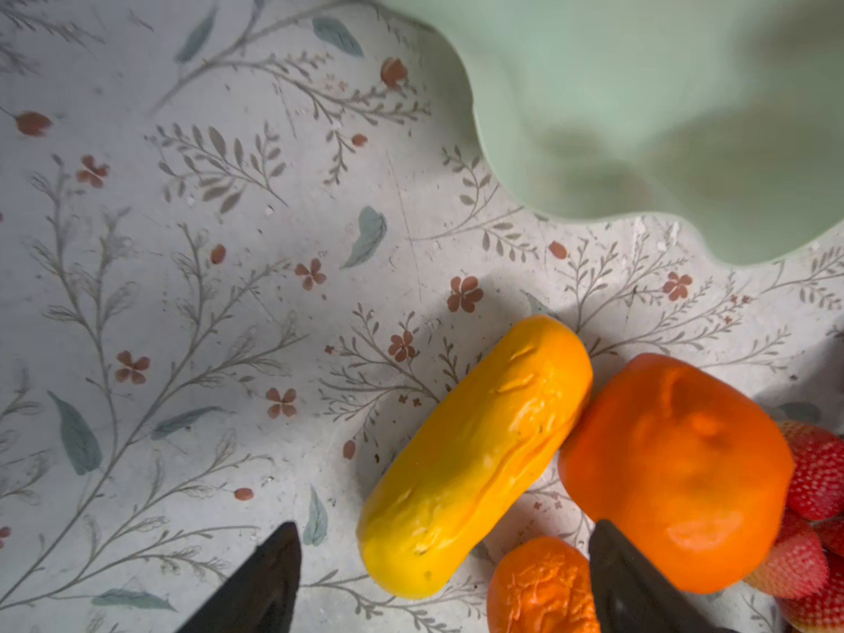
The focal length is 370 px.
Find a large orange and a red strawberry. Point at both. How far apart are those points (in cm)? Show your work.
Large orange: at (676, 457), depth ~ 12.1 cm
Red strawberry: at (790, 574), depth ~ 16.0 cm
Difference in the image plane ~ 9.5 cm
Depth difference = 16.0 - 12.1 = 3.9 cm
Distance = sqrt(difference in the image plane**2 + depth difference**2) = sqrt(9.5**2 + 3.9**2) = 10.3 cm
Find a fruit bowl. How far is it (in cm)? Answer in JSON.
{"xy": [746, 115], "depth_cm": 16.3}
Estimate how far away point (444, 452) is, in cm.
13.5
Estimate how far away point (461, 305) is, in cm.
17.0
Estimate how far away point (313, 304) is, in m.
0.163
